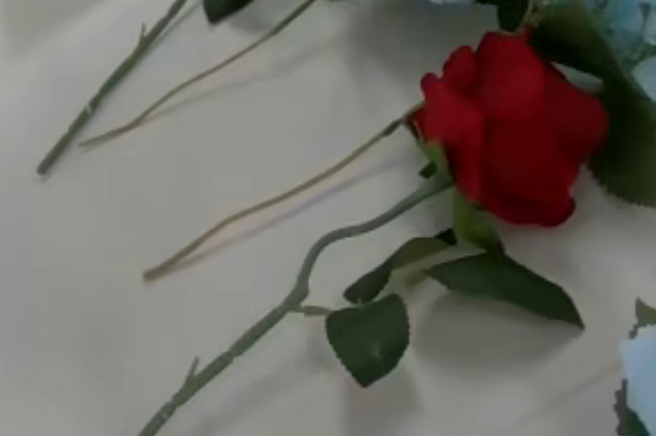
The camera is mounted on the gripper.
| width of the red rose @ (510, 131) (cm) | 6.7 |
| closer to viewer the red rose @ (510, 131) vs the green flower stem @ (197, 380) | red rose |
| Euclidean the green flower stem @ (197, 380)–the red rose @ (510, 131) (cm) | 18.2 |
